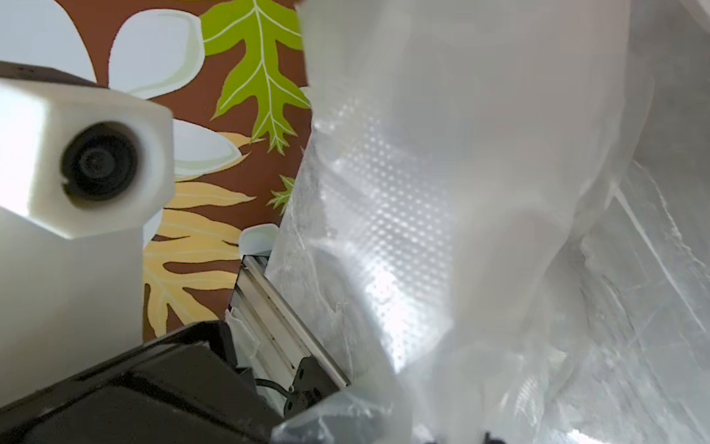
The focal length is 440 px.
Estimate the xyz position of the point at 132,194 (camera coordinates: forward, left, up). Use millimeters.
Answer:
(134, 57, 7)

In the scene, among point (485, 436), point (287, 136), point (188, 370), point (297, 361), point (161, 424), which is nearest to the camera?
point (485, 436)

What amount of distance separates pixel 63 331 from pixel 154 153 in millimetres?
51

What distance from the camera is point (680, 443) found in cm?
21.0

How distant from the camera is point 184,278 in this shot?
0.628m

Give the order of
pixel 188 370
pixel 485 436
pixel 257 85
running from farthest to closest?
pixel 257 85, pixel 188 370, pixel 485 436

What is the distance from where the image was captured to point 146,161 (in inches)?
5.32

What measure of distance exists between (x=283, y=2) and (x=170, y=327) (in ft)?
1.344

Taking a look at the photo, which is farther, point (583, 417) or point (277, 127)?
point (277, 127)

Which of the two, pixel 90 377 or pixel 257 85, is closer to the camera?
pixel 90 377

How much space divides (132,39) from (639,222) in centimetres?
49.9

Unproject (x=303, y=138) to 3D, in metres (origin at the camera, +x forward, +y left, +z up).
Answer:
(0.642, 0.064, 0.108)

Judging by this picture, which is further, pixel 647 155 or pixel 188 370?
pixel 647 155

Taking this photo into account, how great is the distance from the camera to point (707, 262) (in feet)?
0.688

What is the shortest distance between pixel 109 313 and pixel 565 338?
0.245 m

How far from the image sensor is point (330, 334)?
1.579 feet

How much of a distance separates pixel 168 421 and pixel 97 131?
0.067m

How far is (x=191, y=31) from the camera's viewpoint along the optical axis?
1.724ft

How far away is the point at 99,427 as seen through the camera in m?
0.117

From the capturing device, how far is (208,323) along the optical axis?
0.184 m

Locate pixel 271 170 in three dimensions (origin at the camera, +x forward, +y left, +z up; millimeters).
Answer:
(635, 104, 66)

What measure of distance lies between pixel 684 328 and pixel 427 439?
0.204m

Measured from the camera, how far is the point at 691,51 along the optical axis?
22.9cm
